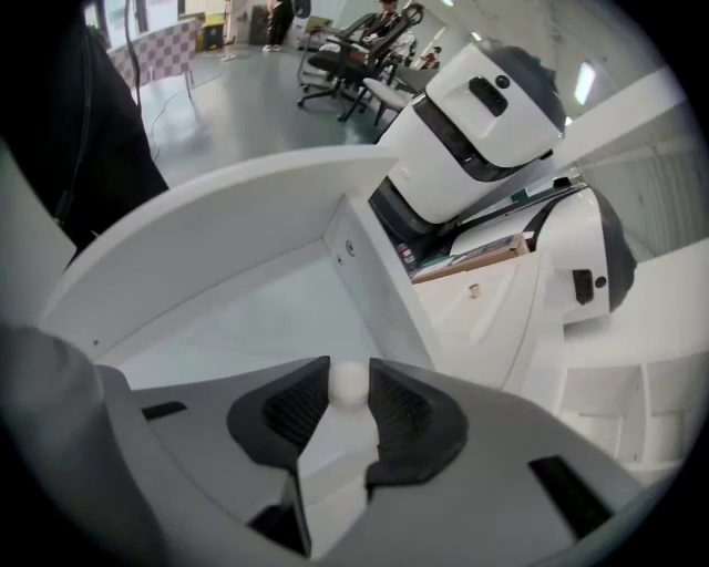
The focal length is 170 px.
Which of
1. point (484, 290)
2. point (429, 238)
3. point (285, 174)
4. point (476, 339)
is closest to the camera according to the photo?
point (285, 174)

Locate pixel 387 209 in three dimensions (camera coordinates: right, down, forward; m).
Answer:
(0.195, -0.402, 0.909)

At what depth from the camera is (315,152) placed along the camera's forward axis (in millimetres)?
77

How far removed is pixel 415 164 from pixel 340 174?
0.806 m

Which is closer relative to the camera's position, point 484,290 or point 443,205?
point 484,290

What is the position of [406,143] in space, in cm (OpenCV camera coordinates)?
(24.9, -64.5, 64.4)

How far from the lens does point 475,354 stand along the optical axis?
0.168 meters

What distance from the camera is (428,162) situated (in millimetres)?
623

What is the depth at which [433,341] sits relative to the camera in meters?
0.123

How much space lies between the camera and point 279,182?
0.075 m

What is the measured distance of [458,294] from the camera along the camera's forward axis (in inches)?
14.09

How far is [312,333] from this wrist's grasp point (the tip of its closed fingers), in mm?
75

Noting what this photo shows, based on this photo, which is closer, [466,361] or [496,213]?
[466,361]

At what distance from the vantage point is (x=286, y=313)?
0.167 m

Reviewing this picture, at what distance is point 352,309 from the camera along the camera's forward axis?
0.625ft

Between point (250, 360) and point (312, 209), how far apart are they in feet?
0.515

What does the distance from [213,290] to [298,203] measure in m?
0.132

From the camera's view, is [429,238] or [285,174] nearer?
[285,174]

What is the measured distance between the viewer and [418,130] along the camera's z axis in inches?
22.12

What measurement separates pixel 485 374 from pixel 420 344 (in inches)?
3.83

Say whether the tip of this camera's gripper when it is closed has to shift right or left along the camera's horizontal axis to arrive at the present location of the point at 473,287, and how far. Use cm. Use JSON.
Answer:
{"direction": "right", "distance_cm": 24.0}

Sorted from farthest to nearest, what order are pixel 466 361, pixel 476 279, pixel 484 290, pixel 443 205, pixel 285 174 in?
pixel 443 205, pixel 476 279, pixel 484 290, pixel 466 361, pixel 285 174

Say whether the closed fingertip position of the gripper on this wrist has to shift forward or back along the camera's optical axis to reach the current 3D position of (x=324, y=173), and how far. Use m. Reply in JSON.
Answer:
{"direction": "back", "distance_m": 0.020}

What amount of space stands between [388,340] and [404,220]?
2.825ft

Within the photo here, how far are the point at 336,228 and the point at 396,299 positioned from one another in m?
0.086

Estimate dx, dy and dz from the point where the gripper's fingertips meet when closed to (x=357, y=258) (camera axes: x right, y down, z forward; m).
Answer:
(0.011, -0.072, 0.041)

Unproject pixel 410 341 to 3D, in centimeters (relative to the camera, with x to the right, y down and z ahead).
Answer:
(4.8, 5.2, 13.3)
